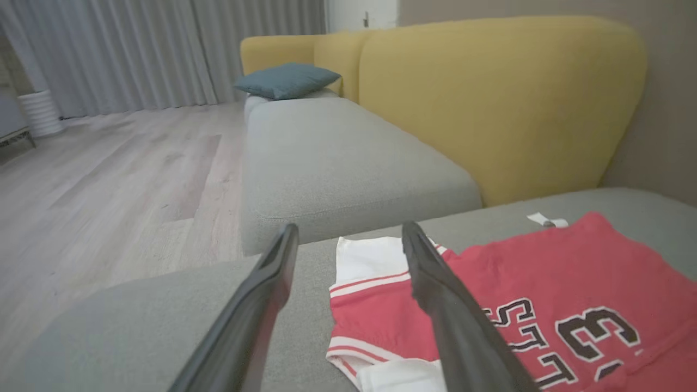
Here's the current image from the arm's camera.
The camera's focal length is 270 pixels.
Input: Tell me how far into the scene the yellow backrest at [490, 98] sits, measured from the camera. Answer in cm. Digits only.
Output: 62.2
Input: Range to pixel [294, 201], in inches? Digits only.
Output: 21.3
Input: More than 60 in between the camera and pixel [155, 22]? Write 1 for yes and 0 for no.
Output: 1
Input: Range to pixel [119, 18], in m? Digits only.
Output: 2.558
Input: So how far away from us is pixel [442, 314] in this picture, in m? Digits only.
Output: 0.072
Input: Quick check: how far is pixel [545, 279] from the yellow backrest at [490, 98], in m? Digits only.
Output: 0.484
